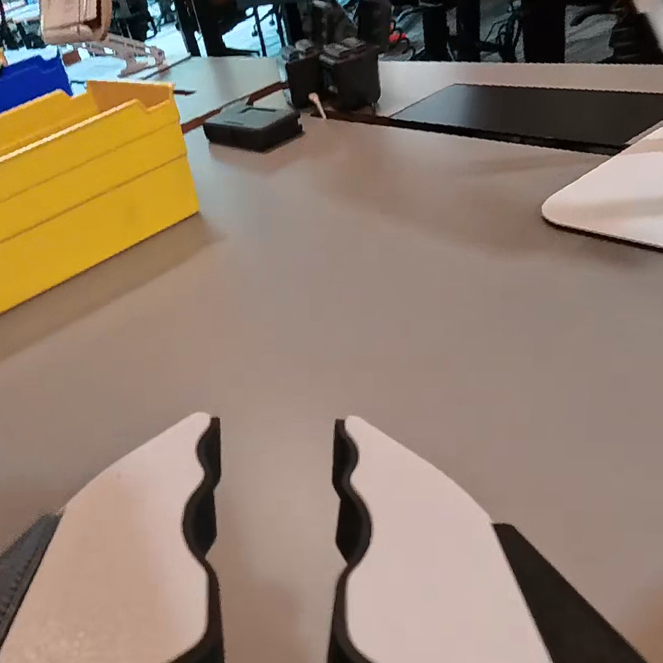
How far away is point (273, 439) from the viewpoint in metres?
0.268

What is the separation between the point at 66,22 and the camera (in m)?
1.182

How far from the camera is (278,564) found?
0.206 m

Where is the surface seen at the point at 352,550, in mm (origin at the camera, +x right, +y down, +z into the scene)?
(4, 42, 99)

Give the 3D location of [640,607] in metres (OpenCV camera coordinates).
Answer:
(0.097, 0.089, 0.172)

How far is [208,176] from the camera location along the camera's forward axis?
63.0 centimetres

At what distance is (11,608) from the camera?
66 millimetres

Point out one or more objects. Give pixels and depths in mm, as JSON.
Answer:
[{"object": "grey table", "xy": [406, 306], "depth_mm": 345}, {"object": "yellow bin", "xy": [18, 213], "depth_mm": 439}, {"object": "black box", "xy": [252, 123], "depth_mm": 664}]

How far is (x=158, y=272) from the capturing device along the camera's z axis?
461 millimetres

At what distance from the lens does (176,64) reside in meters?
1.266

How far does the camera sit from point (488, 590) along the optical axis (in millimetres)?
78
